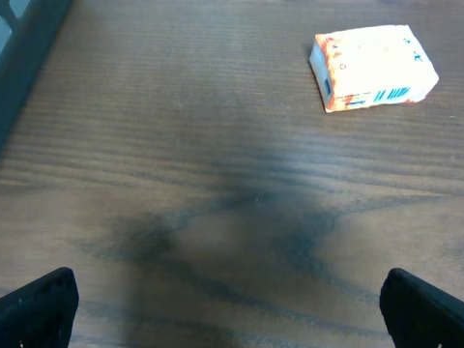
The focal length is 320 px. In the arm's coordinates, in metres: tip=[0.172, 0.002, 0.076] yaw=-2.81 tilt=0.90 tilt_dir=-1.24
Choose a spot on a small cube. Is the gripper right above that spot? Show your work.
Small cube: at (373, 69)
Going straight down, the gripper lands at: (225, 302)
Offset right in the image ≈ 0.097 m
Offset up in the image ≈ 0.143 m
Image right, in the arm's axes = (cos(yaw), sin(yaw)) = (cos(-2.81), sin(-2.81)) = (-0.946, -0.326)
Image up, in the arm's axes = (-sin(yaw), cos(yaw)) = (0.326, -0.946)
Move = offset right × image right + offset up × image up = 0.097 × (-0.946, -0.326) + 0.143 × (0.326, -0.946) = (-0.045, -0.167) m
New position = tip + move = (0.172, 0.002) + (-0.045, -0.167) = (0.127, -0.165) m
Length of the move = √((-0.045)² + (-0.167)²) = 0.173 m
Lined up (within 0.02 m)? 0.173 ≥ 0.02, so no
